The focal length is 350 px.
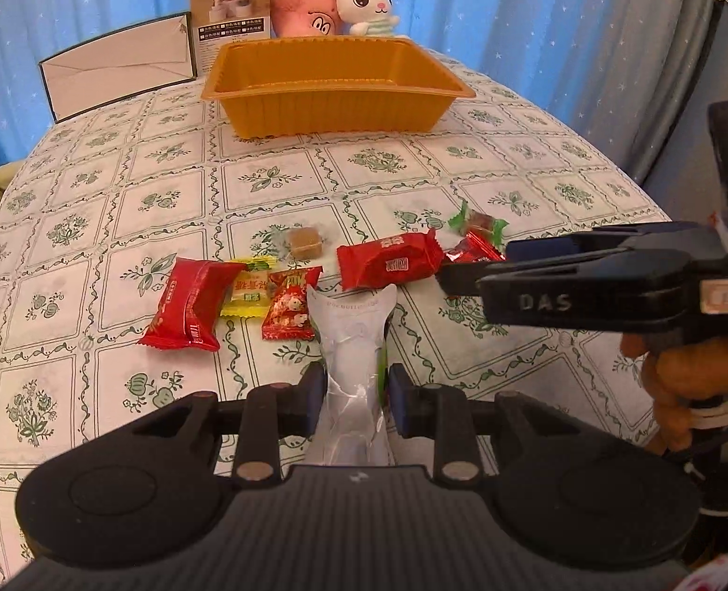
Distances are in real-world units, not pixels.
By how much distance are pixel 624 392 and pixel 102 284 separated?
1.238 feet

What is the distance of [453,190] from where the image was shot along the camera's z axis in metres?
0.298

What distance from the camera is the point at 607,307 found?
0.326 ft

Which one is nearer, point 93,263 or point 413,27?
point 93,263

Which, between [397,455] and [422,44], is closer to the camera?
[397,455]

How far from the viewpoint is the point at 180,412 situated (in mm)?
81

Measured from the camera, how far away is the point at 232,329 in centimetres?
19.6

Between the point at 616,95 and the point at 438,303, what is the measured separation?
119.6cm

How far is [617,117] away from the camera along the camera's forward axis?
0.848 meters

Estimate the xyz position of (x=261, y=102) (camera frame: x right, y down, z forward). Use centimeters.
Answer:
(-9.5, -17.9, 28.0)

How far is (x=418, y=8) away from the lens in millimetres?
658

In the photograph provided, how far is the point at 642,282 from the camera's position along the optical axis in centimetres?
8.7

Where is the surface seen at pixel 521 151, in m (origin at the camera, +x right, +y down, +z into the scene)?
(0.192, -0.173, 0.369)

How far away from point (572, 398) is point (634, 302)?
120 millimetres

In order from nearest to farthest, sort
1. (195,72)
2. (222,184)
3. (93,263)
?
(93,263) → (222,184) → (195,72)

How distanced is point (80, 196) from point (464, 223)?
1.213 feet

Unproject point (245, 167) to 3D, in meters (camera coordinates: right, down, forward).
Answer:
(-0.109, -0.118, 0.297)

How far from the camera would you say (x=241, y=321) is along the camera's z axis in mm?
200

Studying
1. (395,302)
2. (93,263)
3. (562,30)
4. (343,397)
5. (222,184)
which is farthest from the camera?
(562,30)

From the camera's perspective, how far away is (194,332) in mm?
170

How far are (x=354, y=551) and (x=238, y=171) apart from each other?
0.313m

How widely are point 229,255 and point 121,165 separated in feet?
0.693
